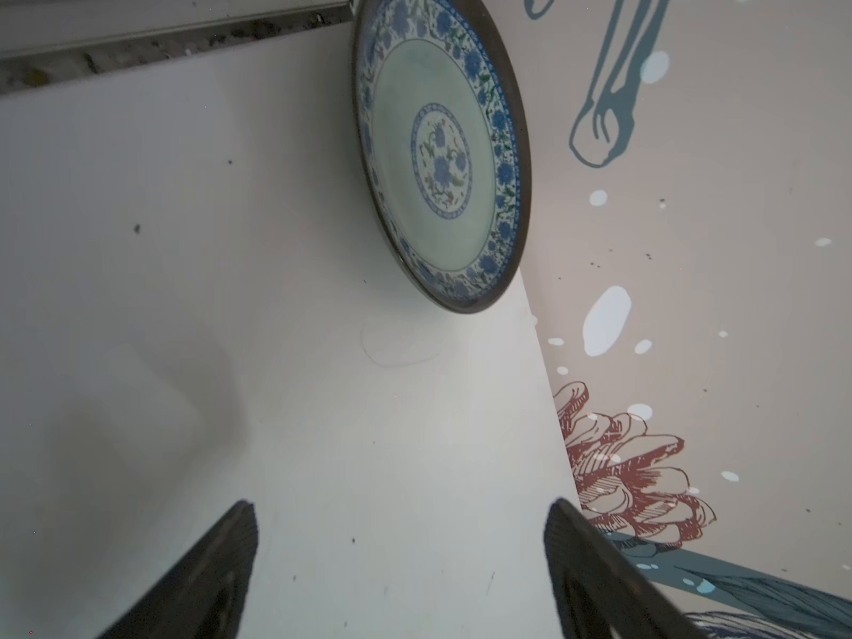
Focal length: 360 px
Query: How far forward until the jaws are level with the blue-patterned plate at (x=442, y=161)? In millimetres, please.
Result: It's 143 mm.
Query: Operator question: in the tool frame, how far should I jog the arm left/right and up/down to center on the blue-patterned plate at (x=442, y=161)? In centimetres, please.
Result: The gripper should go 2.6 cm right and 6.9 cm up.
